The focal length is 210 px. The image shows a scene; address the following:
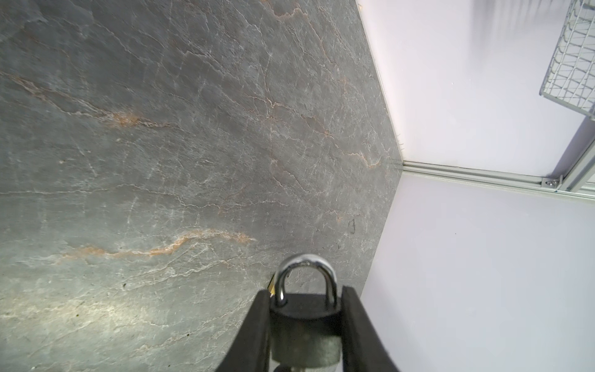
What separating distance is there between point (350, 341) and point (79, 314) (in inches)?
8.52

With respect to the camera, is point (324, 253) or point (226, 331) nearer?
point (226, 331)

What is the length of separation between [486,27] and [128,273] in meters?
0.588

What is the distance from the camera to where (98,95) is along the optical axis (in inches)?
5.91

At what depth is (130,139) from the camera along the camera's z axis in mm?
168

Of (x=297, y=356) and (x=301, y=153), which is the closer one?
(x=297, y=356)

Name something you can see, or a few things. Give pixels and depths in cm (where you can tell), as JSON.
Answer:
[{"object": "dark padlock", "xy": [304, 325], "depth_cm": 8.0}, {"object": "silver shackle", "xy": [306, 267]}]

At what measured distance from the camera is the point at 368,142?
49.6 centimetres

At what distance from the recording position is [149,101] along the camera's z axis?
0.173 metres

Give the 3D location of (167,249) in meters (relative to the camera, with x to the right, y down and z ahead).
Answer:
(-0.130, 0.060, 0.203)

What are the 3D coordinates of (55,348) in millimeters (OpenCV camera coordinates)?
(-184, 116, 157)

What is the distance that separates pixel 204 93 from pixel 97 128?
0.284 feet

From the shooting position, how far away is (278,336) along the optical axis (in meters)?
0.083

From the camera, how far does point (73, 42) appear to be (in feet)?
0.452

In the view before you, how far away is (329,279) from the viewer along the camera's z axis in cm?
8.6

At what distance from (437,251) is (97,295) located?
2.447 ft

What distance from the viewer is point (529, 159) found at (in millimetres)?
543

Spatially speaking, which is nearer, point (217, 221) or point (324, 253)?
point (217, 221)
